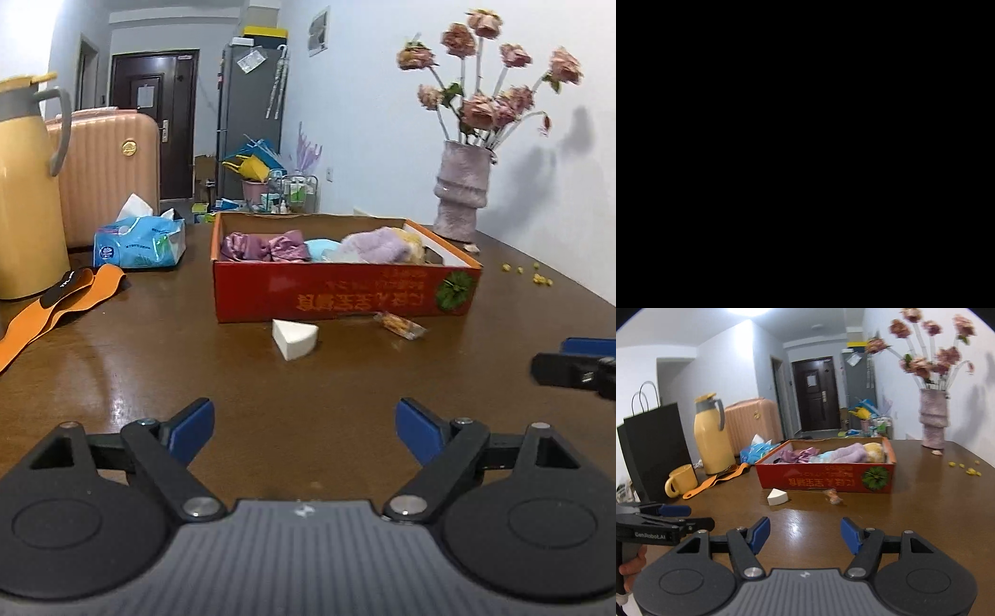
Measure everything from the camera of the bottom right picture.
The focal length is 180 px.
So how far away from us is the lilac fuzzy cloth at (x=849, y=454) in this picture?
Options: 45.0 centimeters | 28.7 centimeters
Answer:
45.0 centimeters
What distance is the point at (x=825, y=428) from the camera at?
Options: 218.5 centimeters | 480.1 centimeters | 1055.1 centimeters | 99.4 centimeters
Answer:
480.1 centimeters
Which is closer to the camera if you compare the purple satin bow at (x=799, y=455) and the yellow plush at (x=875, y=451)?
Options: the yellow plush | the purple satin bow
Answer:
the yellow plush
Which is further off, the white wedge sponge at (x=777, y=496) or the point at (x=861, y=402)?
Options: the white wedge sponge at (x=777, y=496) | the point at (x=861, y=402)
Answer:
the point at (x=861, y=402)
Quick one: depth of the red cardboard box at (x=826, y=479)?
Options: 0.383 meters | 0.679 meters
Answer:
0.383 meters
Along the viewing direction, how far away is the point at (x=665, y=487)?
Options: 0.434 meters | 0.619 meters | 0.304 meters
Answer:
0.434 meters
